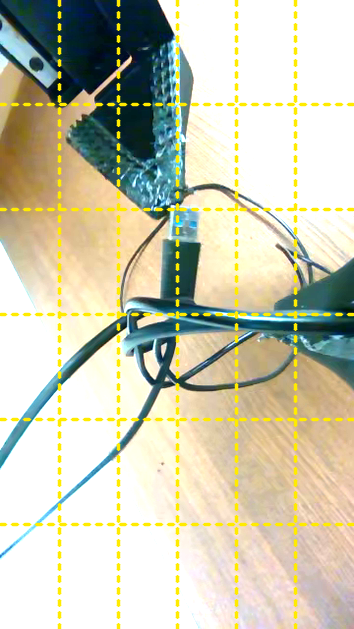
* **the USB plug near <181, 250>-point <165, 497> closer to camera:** The USB plug near <181, 250>
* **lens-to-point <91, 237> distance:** 503 mm
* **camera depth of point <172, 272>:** 122 mm
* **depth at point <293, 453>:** 304 mm
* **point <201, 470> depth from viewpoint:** 365 mm
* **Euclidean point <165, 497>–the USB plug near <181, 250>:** 375 mm
